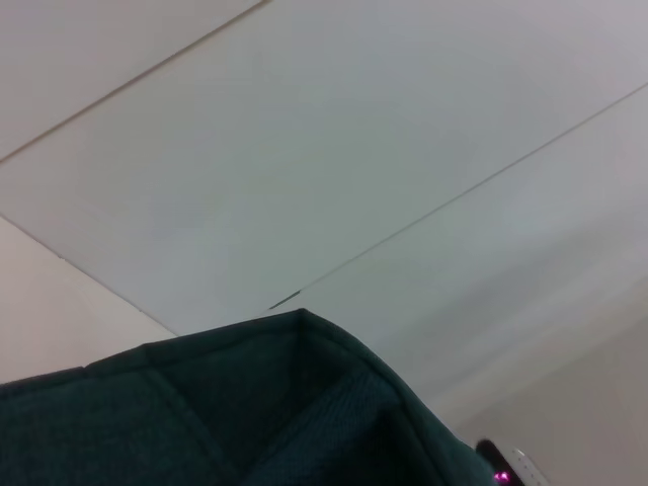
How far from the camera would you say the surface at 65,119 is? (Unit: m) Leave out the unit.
0.432
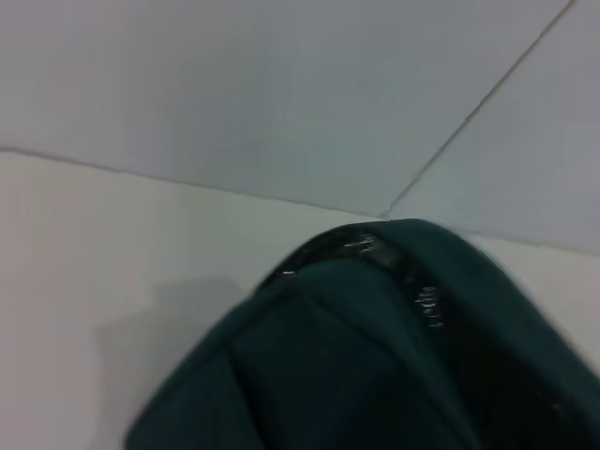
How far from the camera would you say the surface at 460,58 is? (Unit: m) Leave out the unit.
0.394
